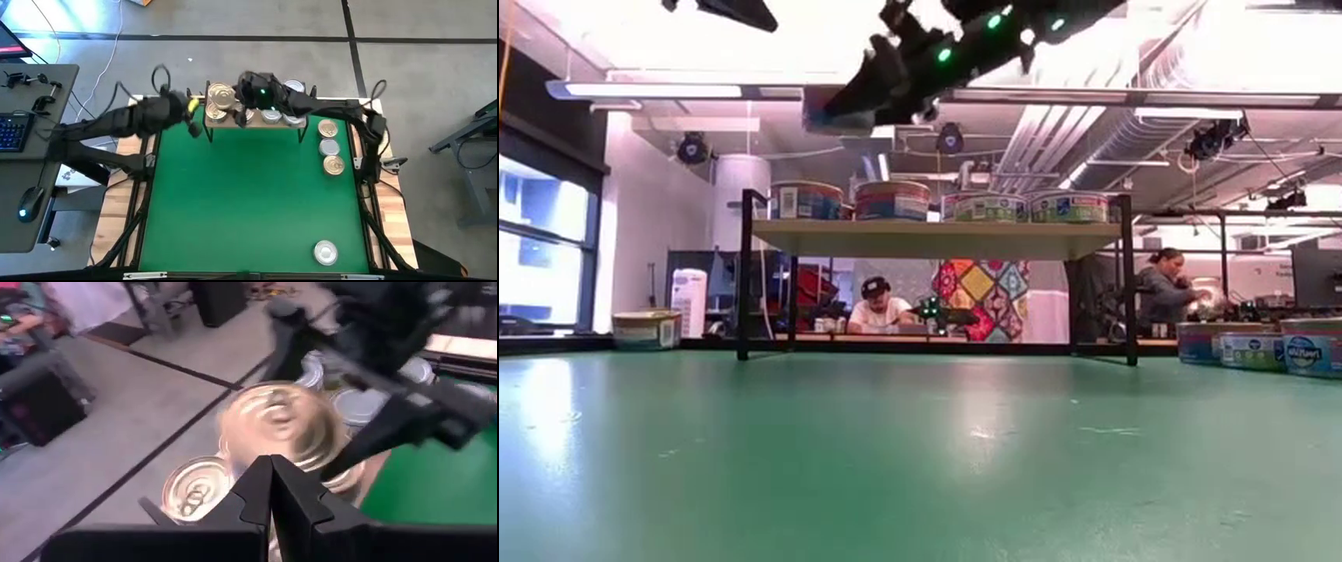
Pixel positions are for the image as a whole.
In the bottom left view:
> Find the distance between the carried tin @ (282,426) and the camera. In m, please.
0.195 metres.
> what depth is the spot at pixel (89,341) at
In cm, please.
388.8 centimetres.
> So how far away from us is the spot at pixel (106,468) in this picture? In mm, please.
1944 millimetres.
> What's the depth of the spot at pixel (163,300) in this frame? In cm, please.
322.6 centimetres.
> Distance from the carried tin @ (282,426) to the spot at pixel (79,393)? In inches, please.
114.7 inches.
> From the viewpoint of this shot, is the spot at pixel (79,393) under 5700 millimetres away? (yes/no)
Yes.
